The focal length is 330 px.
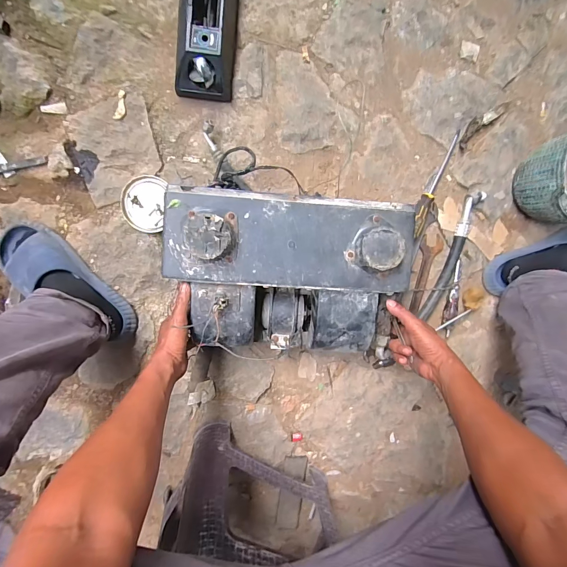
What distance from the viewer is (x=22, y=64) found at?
22.85 inches

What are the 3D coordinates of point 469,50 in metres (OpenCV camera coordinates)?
(0.378, -0.473, 0.661)

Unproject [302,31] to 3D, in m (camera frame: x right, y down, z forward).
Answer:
(0.036, -0.491, 0.633)

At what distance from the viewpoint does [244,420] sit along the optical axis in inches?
27.30

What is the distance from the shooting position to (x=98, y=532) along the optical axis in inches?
10.53

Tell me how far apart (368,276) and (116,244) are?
471 mm

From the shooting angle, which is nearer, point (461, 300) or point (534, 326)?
point (534, 326)

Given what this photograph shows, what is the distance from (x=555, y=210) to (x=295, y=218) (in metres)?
0.51

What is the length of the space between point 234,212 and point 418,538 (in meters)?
0.47

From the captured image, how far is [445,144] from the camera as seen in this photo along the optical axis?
68.0cm

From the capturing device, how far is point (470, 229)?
698 millimetres

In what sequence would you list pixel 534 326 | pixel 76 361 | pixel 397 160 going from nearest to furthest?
pixel 76 361, pixel 534 326, pixel 397 160

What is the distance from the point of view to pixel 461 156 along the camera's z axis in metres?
0.69

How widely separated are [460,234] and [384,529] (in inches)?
21.61

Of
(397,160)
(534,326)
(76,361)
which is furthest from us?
(397,160)

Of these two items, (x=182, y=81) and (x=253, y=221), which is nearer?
(x=253, y=221)

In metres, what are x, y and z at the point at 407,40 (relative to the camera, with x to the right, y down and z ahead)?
(0.248, -0.485, 0.652)

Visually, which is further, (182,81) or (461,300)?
(461,300)

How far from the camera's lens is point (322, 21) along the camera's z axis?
24.89 inches

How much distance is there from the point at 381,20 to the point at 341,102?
170 mm

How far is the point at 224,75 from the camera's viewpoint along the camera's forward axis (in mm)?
601

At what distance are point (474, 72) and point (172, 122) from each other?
2.025ft

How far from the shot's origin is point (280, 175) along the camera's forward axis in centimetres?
66.7
